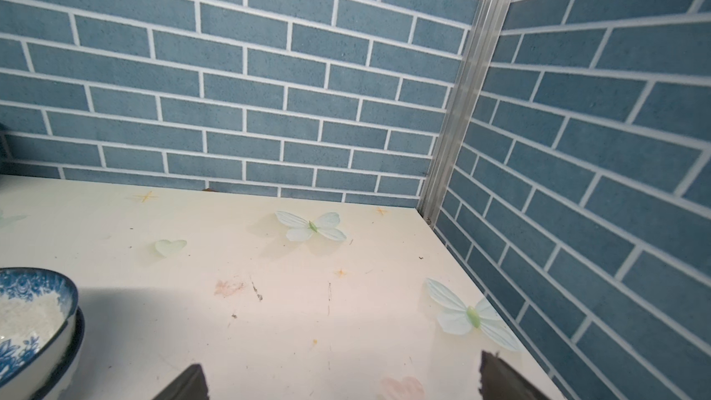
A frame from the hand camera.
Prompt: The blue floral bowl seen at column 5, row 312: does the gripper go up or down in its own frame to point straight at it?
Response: Down.

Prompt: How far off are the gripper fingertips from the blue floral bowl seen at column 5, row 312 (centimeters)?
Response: About 23.9 cm.

